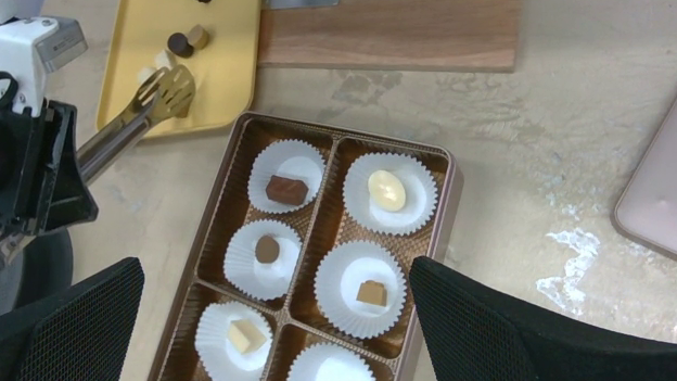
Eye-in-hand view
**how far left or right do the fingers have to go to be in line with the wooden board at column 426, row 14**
13.9 centimeters right.

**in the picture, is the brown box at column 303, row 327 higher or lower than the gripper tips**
Lower.

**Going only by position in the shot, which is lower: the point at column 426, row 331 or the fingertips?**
The point at column 426, row 331.

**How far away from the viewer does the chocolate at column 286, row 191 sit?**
43.6 centimeters.

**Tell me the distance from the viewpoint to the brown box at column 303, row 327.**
36.4 centimeters.

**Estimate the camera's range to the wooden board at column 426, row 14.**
43.7 centimeters.

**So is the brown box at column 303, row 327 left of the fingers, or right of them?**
Right.

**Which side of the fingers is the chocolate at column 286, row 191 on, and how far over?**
0.8 centimeters right.

